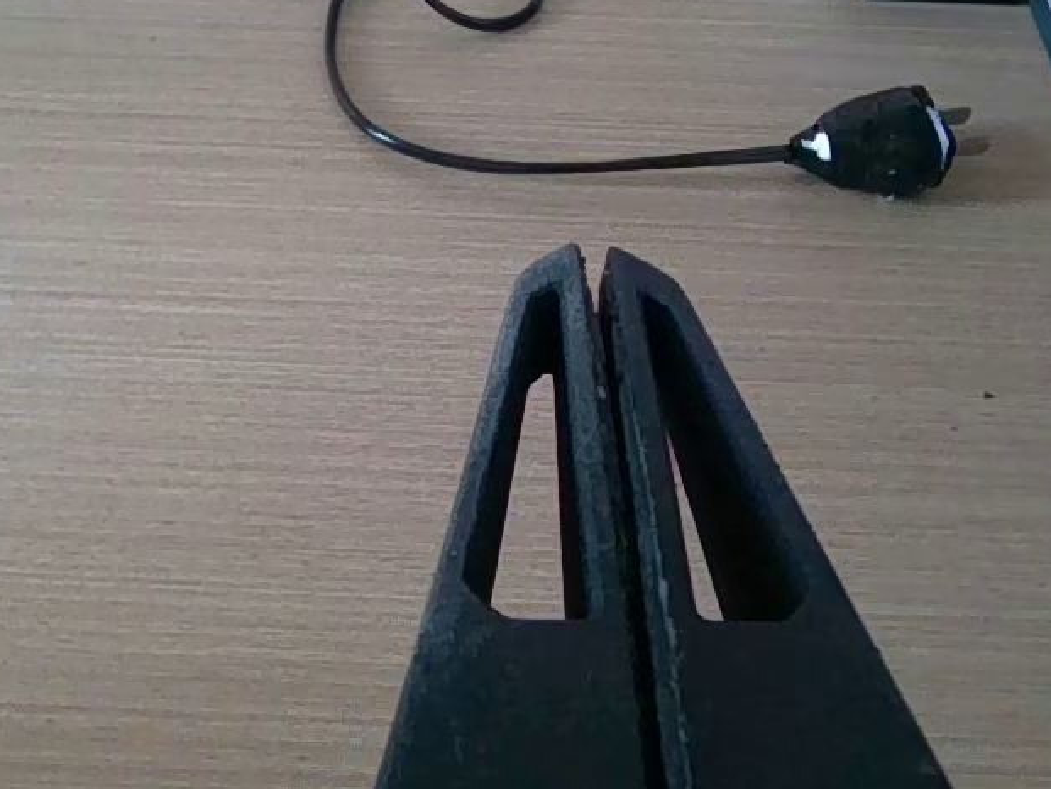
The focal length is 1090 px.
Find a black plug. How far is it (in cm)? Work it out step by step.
Pixel: (877, 146)
Opposite edges: (814, 125), (958, 151)
Span in the image = √((958 − 814)² + (151 − 125)²) = 146 px
True span ≈ 4.9 cm
Distance = focal length × true span ÷ span in the image = 1090 × 4.9 ÷ 146 = 36.6 cm
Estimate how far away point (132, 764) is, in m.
0.241
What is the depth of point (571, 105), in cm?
37.1
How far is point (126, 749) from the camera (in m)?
0.243
